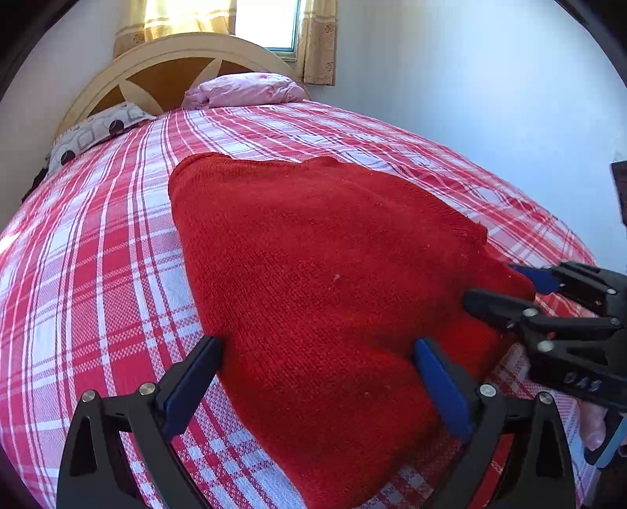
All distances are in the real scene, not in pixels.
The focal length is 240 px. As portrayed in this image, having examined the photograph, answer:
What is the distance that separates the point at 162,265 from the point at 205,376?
0.440ft

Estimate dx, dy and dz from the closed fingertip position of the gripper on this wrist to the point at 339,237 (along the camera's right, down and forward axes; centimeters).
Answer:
(1.4, -5.2, 0.1)

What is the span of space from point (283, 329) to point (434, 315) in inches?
3.10

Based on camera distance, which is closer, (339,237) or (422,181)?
(339,237)

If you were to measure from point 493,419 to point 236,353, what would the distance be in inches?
3.97

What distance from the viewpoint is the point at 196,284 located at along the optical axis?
0.394 feet

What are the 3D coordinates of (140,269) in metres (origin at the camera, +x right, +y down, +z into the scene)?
(-0.152, -0.001, 0.170)

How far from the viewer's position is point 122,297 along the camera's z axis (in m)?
0.147

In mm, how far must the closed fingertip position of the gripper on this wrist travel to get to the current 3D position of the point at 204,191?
127

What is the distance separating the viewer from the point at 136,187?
269mm

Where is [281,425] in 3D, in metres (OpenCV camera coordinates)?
(-0.013, 0.060, 0.080)

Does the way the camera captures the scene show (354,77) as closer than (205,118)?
No

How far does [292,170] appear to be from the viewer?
19.8cm

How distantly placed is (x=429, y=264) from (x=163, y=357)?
0.174 metres

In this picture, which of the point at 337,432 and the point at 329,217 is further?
the point at 329,217

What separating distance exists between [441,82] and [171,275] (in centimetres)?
192.8

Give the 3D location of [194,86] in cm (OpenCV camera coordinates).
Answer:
(-74.0, -112.2, 101.4)

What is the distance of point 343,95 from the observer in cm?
163.4

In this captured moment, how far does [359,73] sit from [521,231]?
81.43 inches

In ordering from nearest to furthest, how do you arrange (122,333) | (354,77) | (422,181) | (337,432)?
(337,432) → (122,333) → (422,181) → (354,77)

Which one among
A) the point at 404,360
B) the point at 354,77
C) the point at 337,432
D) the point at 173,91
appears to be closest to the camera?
the point at 337,432

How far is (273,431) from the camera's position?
0.080 meters

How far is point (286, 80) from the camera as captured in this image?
1.033 meters

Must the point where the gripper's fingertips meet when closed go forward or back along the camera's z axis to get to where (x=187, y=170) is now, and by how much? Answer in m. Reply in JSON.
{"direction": "forward", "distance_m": 0.051}

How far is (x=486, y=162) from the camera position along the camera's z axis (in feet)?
3.735

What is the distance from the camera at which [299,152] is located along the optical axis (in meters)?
0.380

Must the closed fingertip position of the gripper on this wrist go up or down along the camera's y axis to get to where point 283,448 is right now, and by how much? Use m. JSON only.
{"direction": "down", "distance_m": 0.037}
